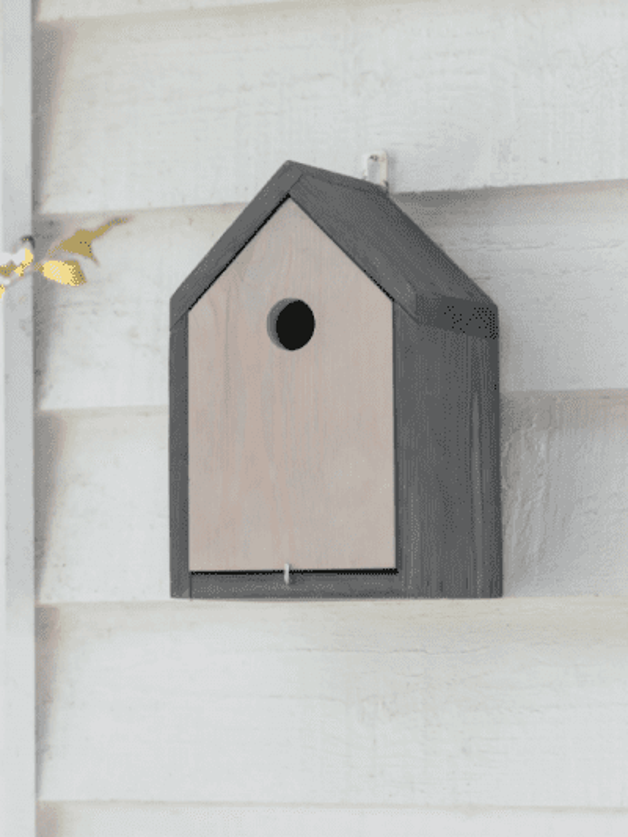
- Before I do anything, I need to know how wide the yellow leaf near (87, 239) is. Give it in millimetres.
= 24
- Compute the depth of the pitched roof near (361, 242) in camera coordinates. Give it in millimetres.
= 1050
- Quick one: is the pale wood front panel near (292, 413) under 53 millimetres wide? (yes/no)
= no
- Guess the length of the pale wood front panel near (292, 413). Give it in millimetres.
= 200
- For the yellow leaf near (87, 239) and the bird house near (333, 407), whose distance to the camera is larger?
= yellow leaf
